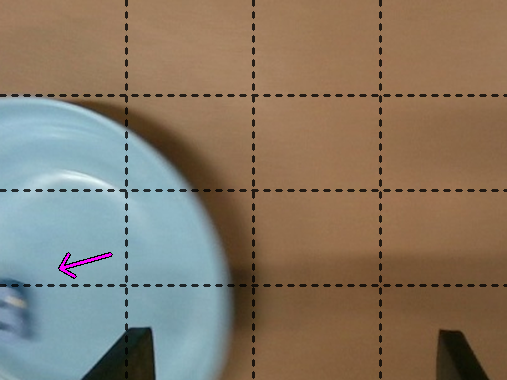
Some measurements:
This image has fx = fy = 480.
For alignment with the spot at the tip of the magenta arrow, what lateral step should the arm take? I'd say 13.8 cm to the left.
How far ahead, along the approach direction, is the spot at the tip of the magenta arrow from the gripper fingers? I'd say 10.4 cm.
